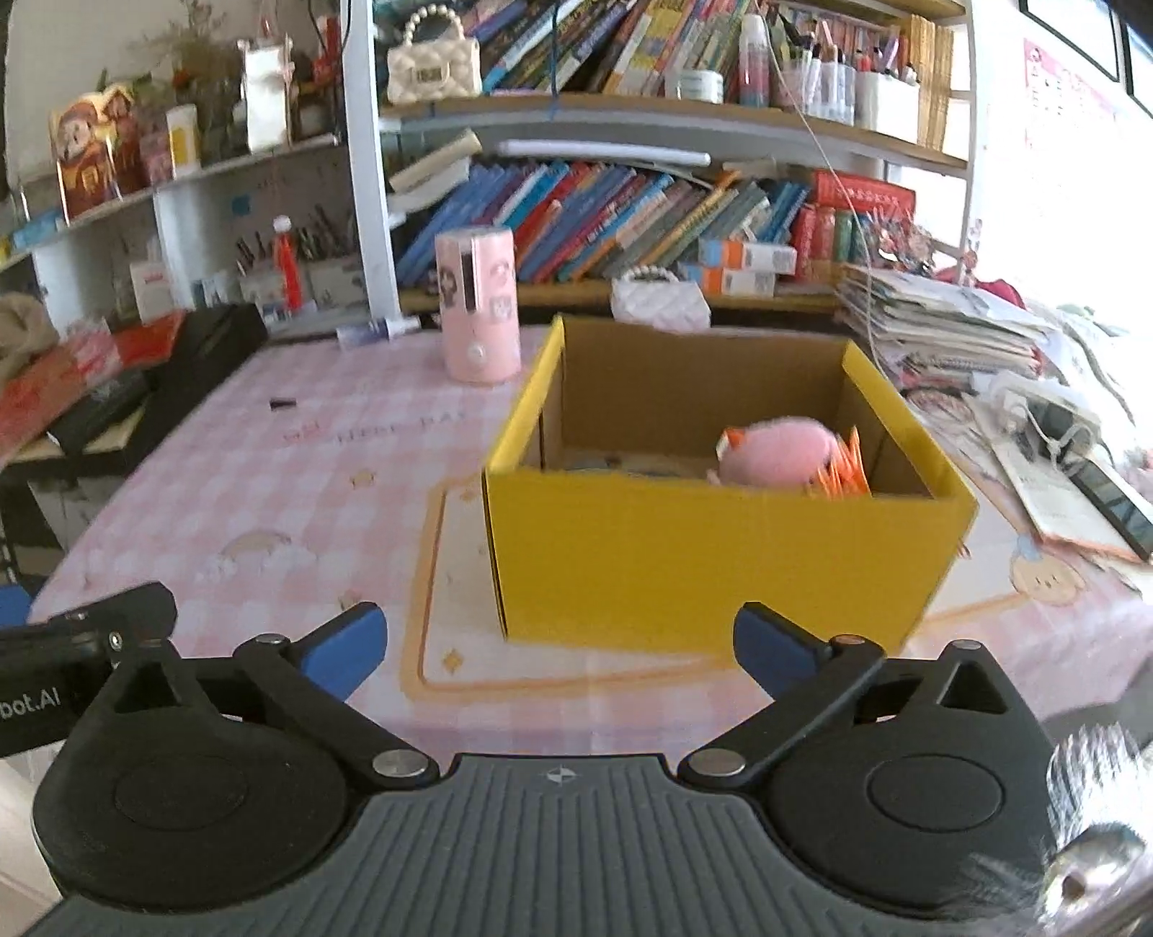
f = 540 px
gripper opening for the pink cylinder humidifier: 3.2 inches.
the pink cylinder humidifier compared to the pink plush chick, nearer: The pink plush chick.
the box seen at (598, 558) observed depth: 9.8 inches.
